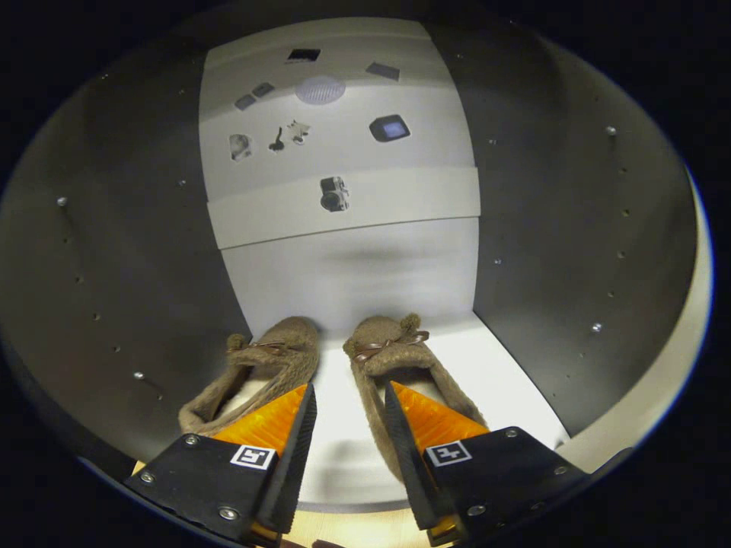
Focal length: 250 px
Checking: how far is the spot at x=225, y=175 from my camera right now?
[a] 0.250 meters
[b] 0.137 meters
[a] 0.250 meters
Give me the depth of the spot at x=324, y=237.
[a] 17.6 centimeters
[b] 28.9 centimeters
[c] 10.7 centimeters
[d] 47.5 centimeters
[b] 28.9 centimeters
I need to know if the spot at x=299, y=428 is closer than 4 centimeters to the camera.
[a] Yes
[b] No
[b] No
